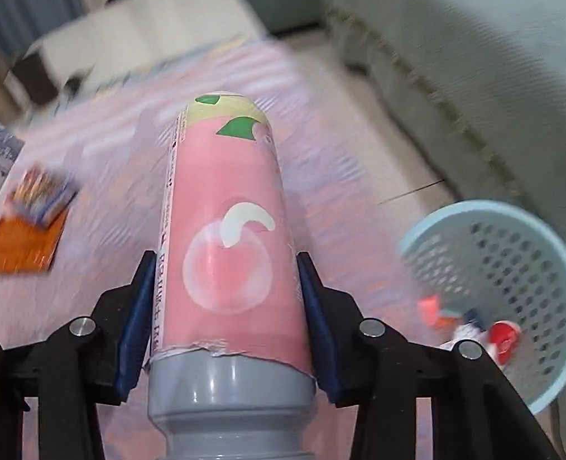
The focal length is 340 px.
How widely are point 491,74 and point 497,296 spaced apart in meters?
0.323

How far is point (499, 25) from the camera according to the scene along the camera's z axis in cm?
34.8

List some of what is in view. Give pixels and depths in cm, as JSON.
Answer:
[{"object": "light blue trash basket", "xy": [504, 280], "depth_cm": 42.6}, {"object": "pink bottle", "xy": [230, 230], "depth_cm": 9.2}, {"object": "teal sofa", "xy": [481, 40], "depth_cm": 38.4}]

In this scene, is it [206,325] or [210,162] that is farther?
[210,162]

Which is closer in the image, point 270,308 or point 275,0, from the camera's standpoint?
point 270,308

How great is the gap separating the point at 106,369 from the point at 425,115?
727 mm

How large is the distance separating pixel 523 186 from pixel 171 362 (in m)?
0.531

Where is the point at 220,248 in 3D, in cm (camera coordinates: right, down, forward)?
(-1.6, 0.5, 8.8)

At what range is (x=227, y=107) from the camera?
0.431 ft

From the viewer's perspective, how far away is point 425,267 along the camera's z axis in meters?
0.437

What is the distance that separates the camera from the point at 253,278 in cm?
8.5

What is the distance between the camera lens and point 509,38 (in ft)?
1.106

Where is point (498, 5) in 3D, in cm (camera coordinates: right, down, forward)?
(34.6, -31.0, 36.1)

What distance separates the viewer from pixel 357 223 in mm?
229

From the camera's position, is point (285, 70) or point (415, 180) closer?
point (285, 70)

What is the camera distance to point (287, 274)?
0.305 ft

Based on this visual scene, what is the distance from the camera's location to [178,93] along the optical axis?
35.9cm

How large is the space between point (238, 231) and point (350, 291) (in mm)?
128
